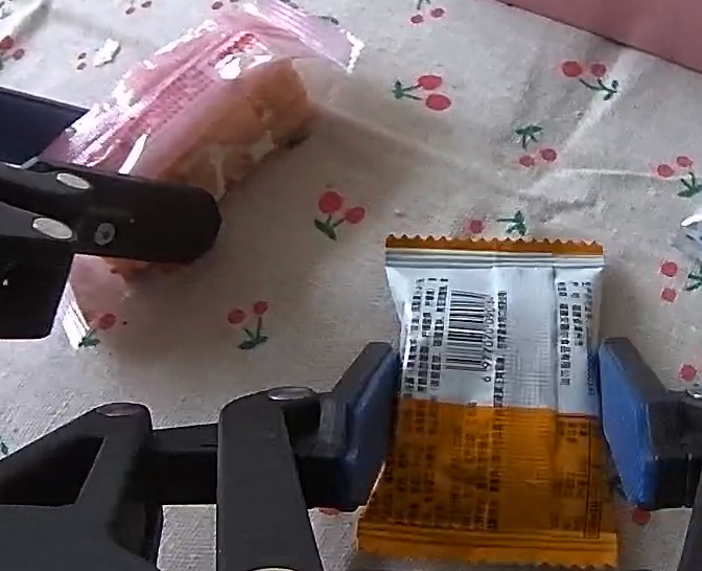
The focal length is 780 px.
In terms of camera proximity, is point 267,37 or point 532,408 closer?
point 532,408

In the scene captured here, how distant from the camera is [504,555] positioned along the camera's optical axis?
0.459 feet

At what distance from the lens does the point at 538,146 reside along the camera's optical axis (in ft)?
0.629

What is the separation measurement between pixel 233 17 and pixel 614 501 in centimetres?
15.1

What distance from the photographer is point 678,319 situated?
0.162 m

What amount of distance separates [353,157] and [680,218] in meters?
0.084

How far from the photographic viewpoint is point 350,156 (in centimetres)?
20.0

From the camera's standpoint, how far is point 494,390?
15.1 centimetres

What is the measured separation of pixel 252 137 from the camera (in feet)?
0.634

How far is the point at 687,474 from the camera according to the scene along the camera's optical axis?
0.283ft

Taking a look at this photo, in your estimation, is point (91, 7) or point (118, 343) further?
point (91, 7)

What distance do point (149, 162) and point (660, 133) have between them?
0.128 metres

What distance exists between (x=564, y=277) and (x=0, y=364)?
142mm

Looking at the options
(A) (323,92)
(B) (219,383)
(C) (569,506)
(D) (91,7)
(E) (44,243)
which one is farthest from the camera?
(D) (91,7)

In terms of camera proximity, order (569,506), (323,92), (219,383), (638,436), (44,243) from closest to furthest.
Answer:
(638,436) → (44,243) → (569,506) → (219,383) → (323,92)

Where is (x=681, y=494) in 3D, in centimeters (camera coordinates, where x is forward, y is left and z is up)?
(8.8, -3.9, -2.7)

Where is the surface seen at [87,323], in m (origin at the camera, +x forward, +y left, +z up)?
(0.190, 0.067, -0.011)

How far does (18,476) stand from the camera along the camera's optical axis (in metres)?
0.081

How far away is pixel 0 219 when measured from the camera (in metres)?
0.111

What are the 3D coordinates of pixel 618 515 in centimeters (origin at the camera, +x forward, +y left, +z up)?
(14.5, -5.1, -4.7)

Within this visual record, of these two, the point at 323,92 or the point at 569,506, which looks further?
the point at 323,92

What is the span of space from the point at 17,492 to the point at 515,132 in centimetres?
15.3

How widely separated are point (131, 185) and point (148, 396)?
50 millimetres
